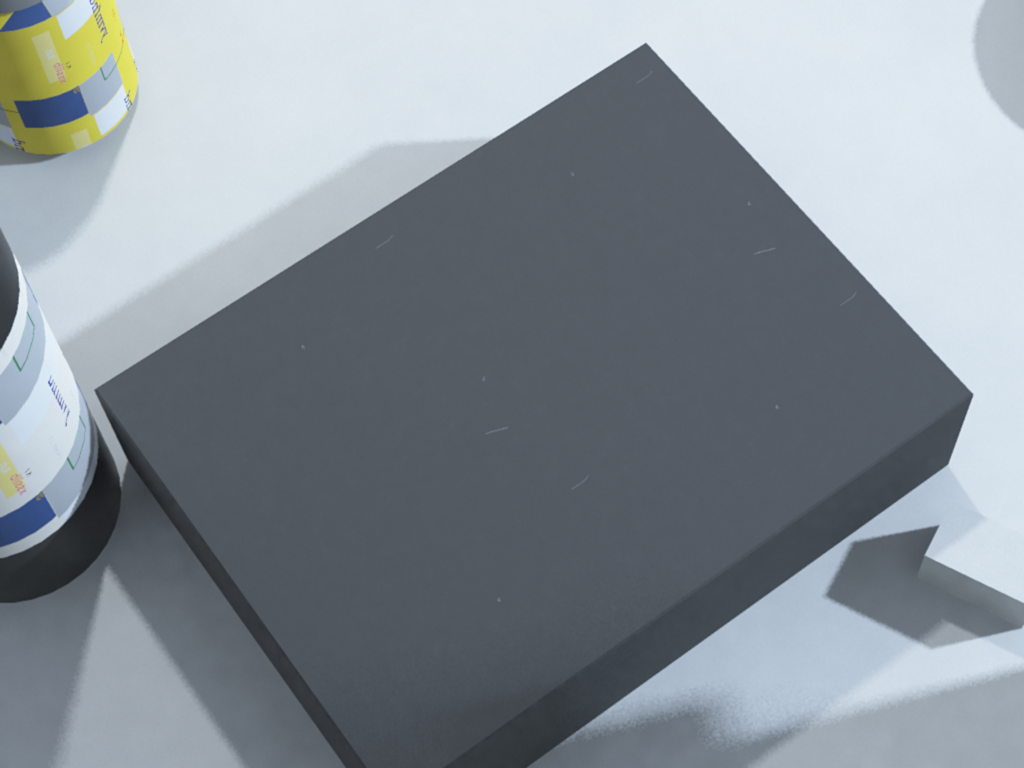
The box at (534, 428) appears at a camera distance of 27.6 inches.
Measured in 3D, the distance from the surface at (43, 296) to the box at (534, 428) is 8.4 inches.
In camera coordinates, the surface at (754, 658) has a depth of 28.5 inches.
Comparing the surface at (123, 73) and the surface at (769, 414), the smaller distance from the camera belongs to the surface at (769, 414).
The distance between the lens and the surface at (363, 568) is 26.8 inches.
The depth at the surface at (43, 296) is 31.4 inches.
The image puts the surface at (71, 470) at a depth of 27.5 inches.
